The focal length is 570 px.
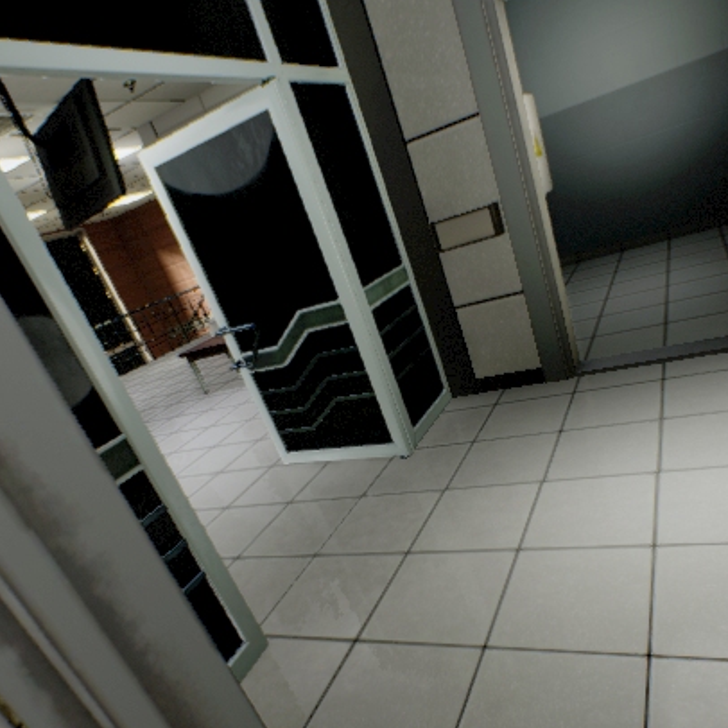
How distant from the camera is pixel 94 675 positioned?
686 mm

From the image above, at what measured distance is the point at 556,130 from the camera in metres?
6.55

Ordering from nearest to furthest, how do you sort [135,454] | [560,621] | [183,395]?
[560,621] → [135,454] → [183,395]

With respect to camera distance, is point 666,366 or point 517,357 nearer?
point 666,366

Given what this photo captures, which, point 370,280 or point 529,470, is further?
point 370,280

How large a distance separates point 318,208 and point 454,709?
7.63ft

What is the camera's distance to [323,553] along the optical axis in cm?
263

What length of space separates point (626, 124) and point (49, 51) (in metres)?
5.87

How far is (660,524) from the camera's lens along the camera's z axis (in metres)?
1.95

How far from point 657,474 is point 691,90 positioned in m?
5.22

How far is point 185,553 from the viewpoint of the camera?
1.96 metres

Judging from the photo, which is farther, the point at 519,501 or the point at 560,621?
the point at 519,501

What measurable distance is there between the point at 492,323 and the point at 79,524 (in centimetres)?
322

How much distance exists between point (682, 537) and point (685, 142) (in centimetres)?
554

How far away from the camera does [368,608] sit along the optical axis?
2.12 metres

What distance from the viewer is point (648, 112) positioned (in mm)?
6086

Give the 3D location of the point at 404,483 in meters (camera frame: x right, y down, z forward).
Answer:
(0.23, 0.65, 3.02)

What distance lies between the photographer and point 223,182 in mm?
3266

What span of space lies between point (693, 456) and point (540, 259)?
5.04ft

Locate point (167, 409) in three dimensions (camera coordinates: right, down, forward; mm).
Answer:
(-2261, 596, 7036)

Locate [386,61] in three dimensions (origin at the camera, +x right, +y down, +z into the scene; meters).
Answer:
(0.15, -1.63, 3.46)

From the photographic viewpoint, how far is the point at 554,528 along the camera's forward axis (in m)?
2.16

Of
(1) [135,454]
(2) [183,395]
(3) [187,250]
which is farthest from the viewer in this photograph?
(2) [183,395]
